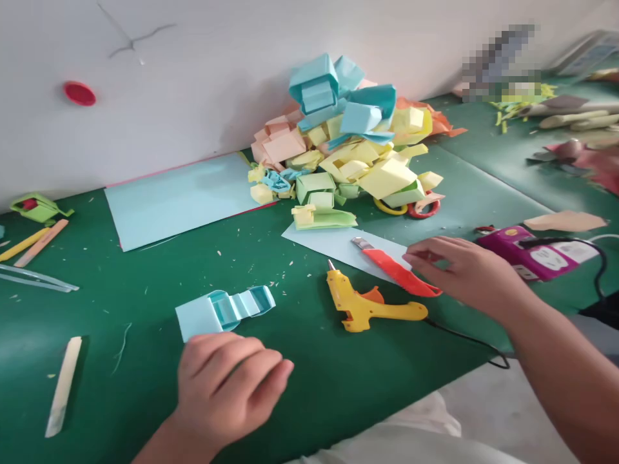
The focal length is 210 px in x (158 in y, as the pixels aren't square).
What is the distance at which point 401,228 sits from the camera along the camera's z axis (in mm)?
405

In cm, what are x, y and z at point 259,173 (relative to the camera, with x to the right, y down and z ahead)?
(-9.7, -15.0, 38.7)

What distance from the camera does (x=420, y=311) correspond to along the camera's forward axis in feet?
0.997

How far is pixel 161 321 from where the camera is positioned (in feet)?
0.817

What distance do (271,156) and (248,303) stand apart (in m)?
0.323

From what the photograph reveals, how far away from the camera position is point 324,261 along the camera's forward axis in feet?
1.121

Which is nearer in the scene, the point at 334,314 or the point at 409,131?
the point at 334,314

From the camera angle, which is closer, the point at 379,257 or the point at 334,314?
the point at 334,314

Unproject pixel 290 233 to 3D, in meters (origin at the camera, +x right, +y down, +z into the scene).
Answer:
(-0.035, 0.002, 0.362)

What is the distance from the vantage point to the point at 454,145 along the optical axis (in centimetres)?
56.5

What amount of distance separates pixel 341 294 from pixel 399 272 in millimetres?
102

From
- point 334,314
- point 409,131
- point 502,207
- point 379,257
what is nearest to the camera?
point 334,314

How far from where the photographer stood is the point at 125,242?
299 mm

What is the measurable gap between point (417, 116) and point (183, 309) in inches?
21.02

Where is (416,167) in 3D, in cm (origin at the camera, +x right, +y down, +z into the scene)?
(21.7, -18.0, 49.8)

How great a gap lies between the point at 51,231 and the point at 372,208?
60.0cm

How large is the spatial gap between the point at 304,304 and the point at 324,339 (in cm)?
6.0

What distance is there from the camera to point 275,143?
0.348 metres

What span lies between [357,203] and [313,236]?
0.441 ft

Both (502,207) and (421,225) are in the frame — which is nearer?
(421,225)

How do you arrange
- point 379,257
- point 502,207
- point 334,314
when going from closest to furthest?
point 334,314
point 379,257
point 502,207

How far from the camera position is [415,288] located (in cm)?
33.1

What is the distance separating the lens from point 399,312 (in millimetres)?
299
